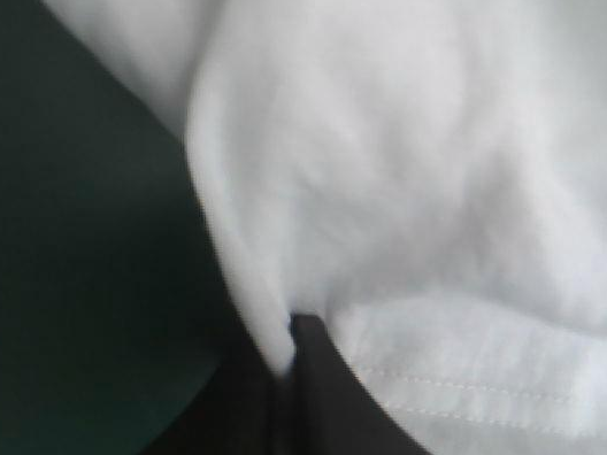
Along the camera's viewing axis, the spot at pixel [5, 267] is 10.5cm out.
The spot at pixel [102, 394] lies at a distance from the spot at pixel [5, 267] of about 3.3cm.
From the viewpoint of this photo, the stitched hem at [484, 392] is 12.4cm away.
